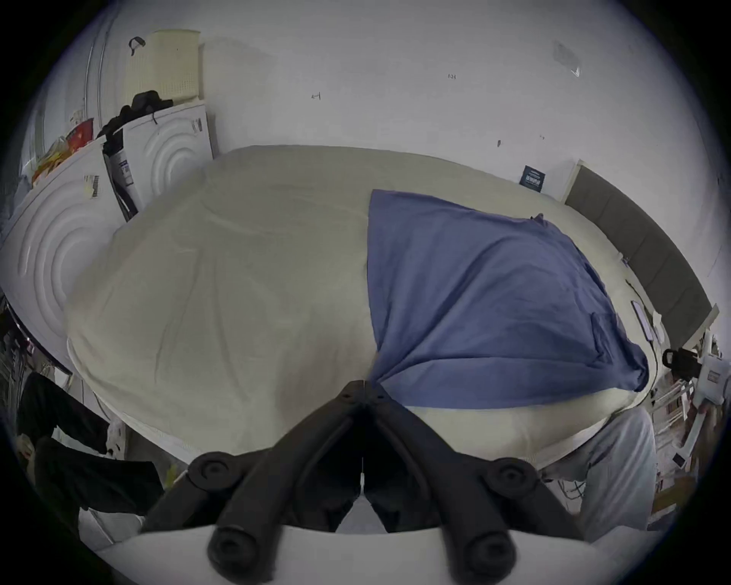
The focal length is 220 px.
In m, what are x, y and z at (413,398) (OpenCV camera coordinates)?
(0.045, 0.099, 0.186)

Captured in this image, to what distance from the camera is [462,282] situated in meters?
0.295

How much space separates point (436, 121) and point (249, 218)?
3.382 feet

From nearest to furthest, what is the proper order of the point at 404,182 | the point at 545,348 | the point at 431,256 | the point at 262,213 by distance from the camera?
1. the point at 545,348
2. the point at 431,256
3. the point at 262,213
4. the point at 404,182

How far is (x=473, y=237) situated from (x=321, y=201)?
311 millimetres

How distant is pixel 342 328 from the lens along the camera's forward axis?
232mm

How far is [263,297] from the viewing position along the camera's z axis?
0.249 metres

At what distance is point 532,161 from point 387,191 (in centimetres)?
114.2

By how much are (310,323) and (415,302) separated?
0.129 metres

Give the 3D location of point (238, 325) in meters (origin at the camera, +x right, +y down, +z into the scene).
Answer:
(-0.147, 0.037, 0.220)

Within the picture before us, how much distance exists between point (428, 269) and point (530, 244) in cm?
30.7

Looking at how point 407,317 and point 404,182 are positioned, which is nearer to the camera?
point 407,317

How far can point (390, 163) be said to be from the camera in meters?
0.689

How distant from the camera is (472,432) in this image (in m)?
0.168

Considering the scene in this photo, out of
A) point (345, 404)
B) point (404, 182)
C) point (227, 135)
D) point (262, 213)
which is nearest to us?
point (345, 404)

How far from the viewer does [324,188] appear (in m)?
0.464

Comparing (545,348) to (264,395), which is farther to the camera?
(545,348)

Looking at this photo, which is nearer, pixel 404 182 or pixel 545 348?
pixel 545 348

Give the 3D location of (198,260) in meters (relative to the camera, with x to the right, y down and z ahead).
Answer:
(-0.272, -0.053, 0.281)

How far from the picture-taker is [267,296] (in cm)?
25.0

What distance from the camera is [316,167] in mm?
590

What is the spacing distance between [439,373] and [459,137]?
1.185 m

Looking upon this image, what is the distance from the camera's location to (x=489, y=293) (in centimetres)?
28.3
